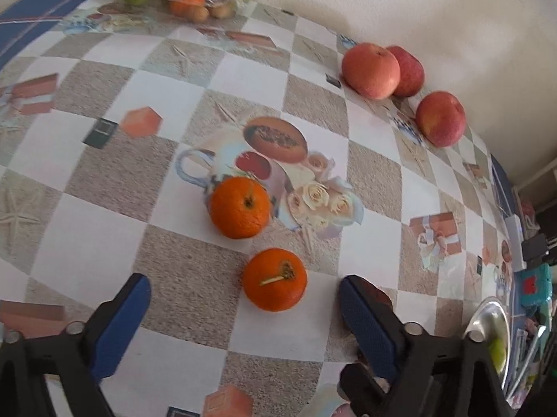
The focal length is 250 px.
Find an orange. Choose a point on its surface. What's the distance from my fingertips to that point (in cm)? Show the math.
Where the fingertips would meet: at (242, 270), depth ≈ 13.1 cm
Orange: at (276, 275), depth ≈ 12.4 cm
Ahead = object depth − fingertip depth = 12.4 − 13.1 = -0.7 cm
Right of the fingertips ≈ 1.7 cm
Down from the fingertips ≈ 0.1 cm
Distance = √(ahead² + right² + down²) = √((-0.7)² + 1.7² + 0.1²) = 1.8 cm
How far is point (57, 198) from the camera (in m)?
0.135
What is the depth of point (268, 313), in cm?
14.4
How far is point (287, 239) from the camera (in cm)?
16.6
